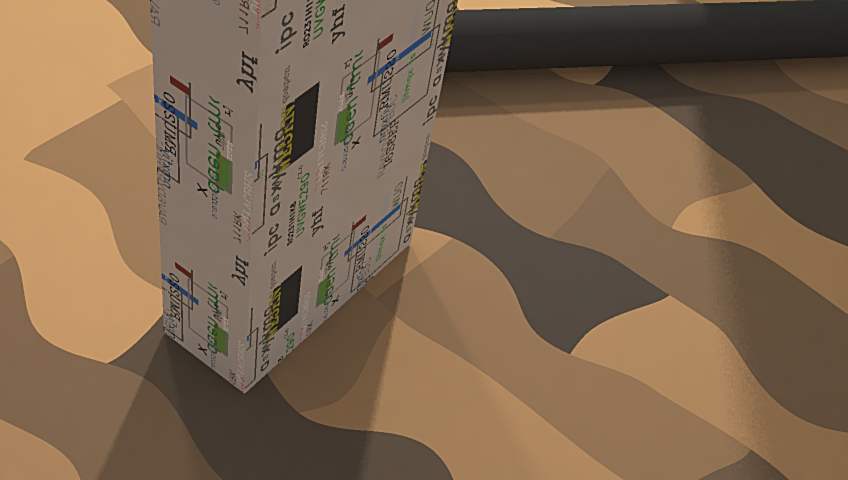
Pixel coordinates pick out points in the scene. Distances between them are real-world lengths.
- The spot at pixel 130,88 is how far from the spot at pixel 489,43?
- 142 mm
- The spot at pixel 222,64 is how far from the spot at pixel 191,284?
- 96 mm
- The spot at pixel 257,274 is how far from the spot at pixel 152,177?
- 115 mm
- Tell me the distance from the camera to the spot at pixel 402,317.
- 419 mm
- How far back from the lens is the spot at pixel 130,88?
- 474 mm
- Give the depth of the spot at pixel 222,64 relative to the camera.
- 296 mm
